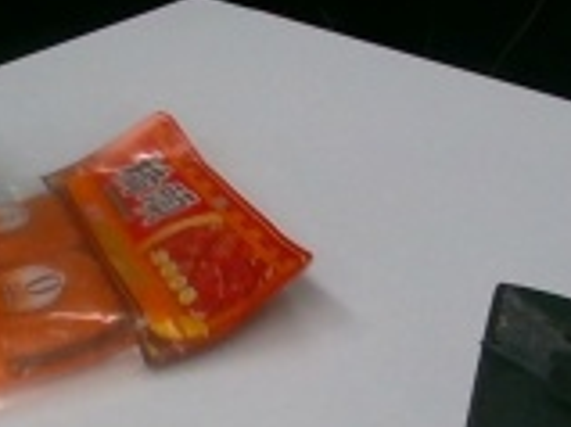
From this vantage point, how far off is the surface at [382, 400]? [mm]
326 mm

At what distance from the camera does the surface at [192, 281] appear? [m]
0.363 m

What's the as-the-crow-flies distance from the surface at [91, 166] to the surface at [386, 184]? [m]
0.166 m

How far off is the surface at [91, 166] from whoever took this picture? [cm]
43.9 cm

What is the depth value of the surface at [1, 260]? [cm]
38.5 cm

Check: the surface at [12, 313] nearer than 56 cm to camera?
yes

